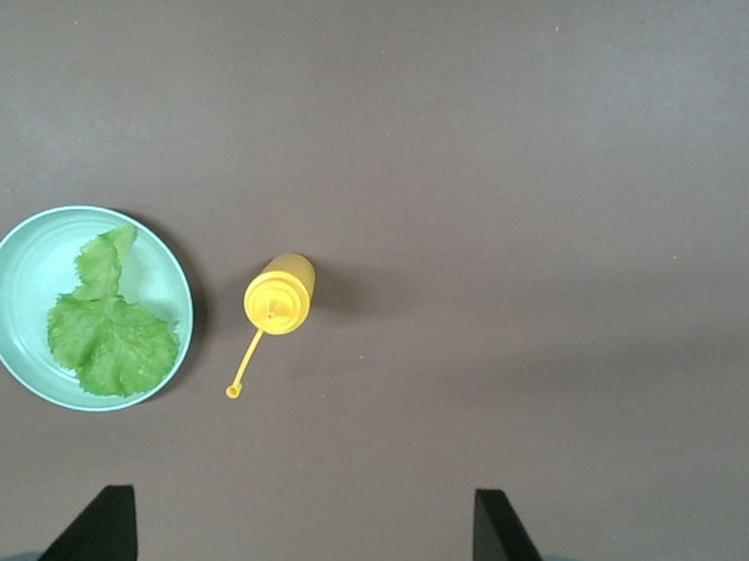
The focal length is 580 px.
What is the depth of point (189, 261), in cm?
55.7
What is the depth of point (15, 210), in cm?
54.7
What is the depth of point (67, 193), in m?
0.544
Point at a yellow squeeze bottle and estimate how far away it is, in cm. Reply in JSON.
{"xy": [280, 296], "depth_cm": 41.1}
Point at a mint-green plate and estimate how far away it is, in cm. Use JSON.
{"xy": [12, 256], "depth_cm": 53.9}
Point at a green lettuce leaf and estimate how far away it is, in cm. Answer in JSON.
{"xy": [107, 328], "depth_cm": 55.3}
